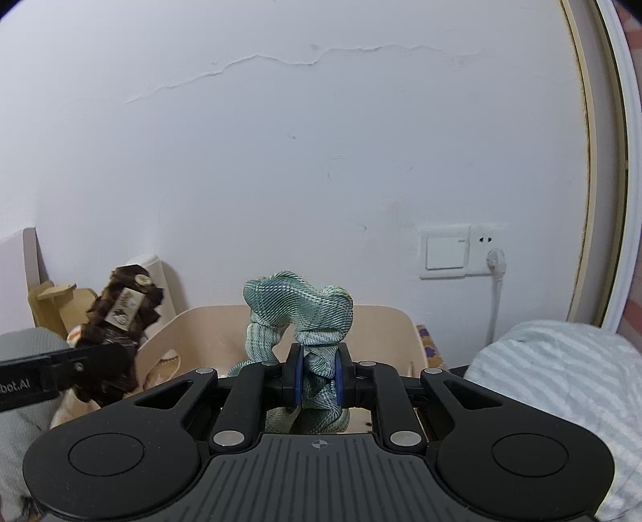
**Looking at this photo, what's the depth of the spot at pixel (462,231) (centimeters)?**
44.6 cm.

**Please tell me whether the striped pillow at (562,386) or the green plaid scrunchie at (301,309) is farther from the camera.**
The striped pillow.

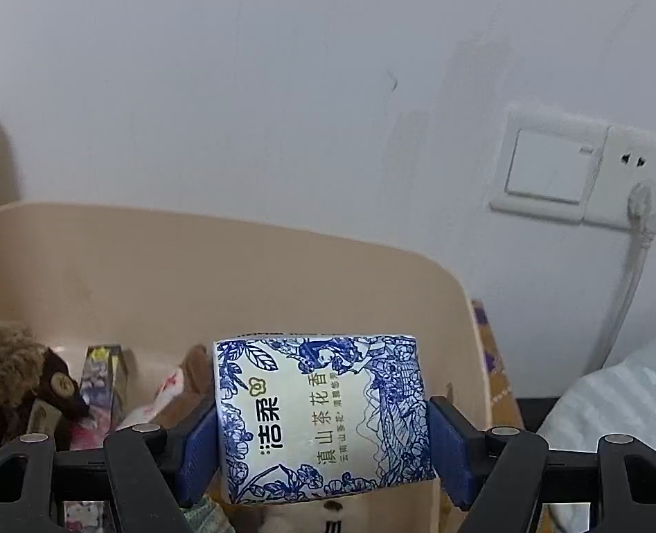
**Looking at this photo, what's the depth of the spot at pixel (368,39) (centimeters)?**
34.3 cm.

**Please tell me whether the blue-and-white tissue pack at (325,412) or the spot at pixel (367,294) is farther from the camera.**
The spot at pixel (367,294).

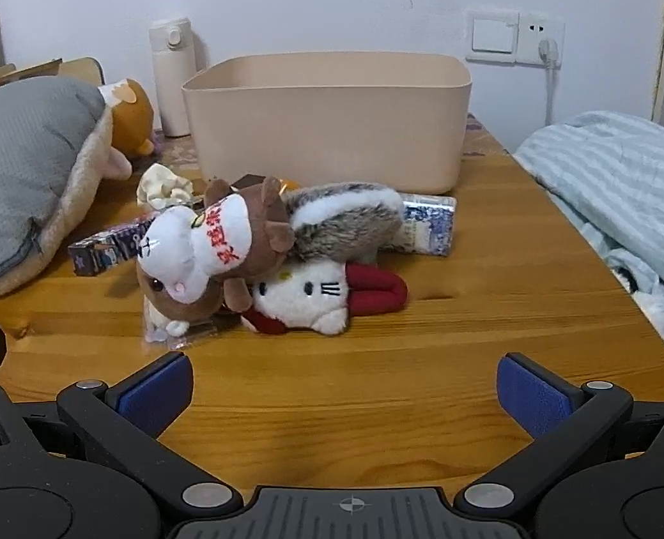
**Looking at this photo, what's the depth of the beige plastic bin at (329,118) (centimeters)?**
42.9 cm.

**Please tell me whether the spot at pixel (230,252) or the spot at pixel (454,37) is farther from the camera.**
The spot at pixel (454,37).

